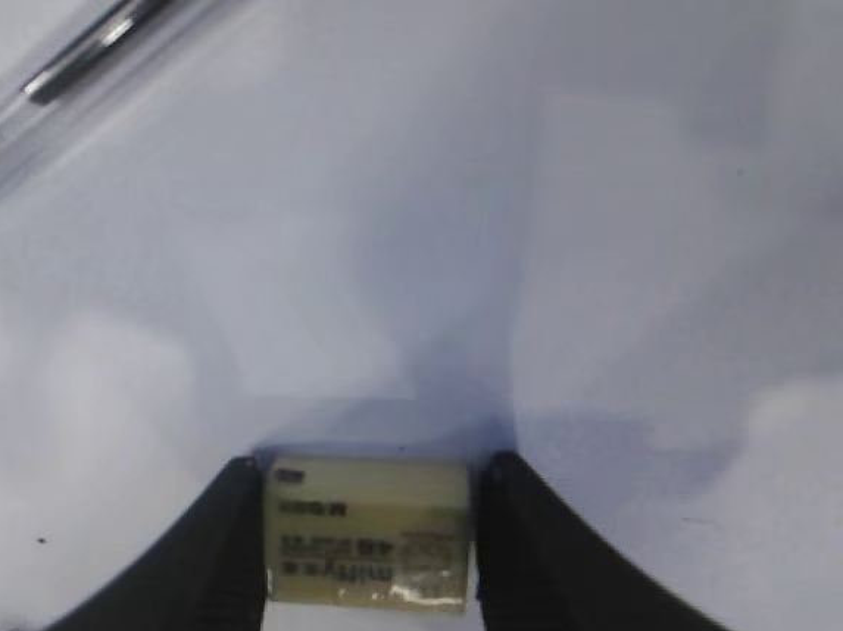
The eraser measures 3.1 cm across.
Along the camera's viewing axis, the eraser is 11.0 cm out.
